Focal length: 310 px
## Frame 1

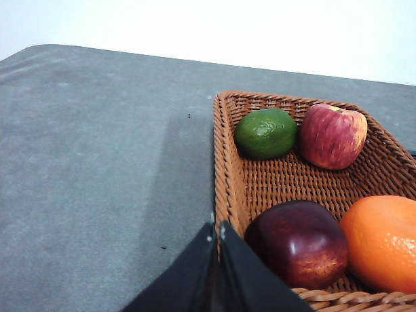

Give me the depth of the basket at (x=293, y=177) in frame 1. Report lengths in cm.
The depth is 34.1 centimetres.
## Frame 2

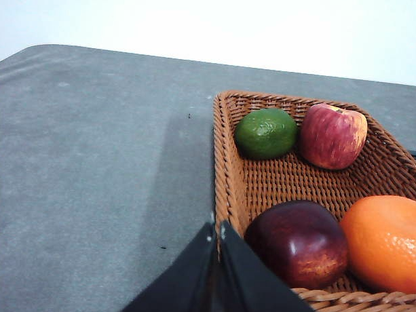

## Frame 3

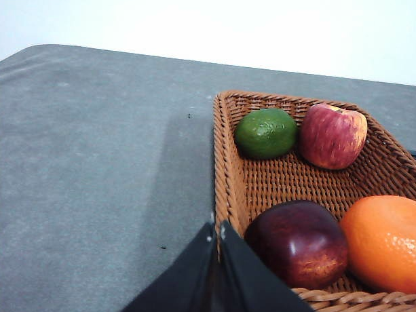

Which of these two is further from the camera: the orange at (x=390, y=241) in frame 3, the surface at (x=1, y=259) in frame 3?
The surface at (x=1, y=259) in frame 3 is further away.
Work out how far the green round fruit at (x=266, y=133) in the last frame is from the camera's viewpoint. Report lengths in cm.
Roughly 33.1 centimetres.
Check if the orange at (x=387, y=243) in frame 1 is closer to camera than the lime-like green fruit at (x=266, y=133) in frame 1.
Yep.
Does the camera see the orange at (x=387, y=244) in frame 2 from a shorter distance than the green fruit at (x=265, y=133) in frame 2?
Yep.
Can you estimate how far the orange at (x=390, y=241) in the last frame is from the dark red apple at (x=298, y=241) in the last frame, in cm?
About 6.4 centimetres apart.
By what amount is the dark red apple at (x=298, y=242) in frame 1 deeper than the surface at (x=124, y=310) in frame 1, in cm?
By about 11.6 centimetres.
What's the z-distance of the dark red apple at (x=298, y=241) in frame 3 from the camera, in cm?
Somewhere near 18.8 centimetres.
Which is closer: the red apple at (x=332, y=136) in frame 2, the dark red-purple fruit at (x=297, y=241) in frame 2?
The dark red-purple fruit, I think.
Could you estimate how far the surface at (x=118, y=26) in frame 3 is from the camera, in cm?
67.5 centimetres, roughly.
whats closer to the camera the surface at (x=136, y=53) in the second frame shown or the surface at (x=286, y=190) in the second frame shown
The surface at (x=286, y=190) in the second frame shown is in front.
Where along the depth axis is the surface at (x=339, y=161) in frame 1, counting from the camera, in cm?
About 33.0 centimetres.
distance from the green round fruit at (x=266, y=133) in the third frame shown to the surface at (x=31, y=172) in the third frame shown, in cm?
I get 24.5 centimetres.
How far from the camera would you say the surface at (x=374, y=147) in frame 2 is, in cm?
Approximately 34.0 centimetres.
